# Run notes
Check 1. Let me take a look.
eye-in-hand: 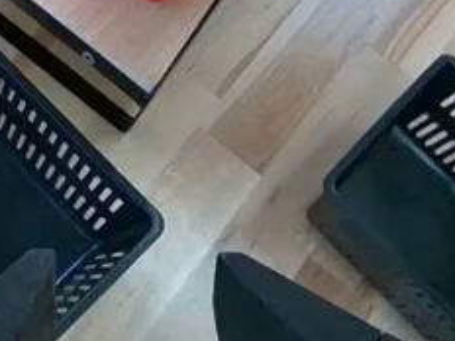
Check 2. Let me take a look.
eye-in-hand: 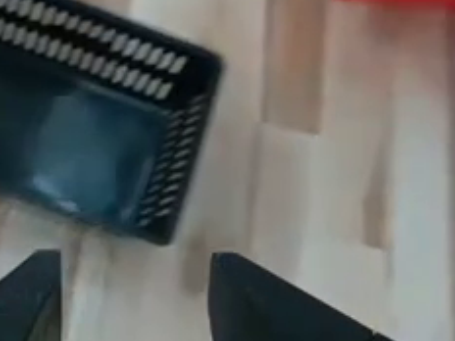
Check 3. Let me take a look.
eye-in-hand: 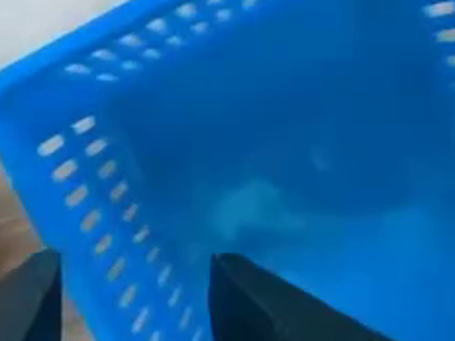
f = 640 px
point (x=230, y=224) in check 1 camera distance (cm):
34.9
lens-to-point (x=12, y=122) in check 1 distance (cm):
29.5
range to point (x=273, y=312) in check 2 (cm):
8.3
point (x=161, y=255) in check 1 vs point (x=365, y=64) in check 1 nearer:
point (x=161, y=255) in check 1
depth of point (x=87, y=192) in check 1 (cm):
29.3
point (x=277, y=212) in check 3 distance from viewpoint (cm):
21.0
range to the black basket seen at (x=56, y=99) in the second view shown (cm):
37.0
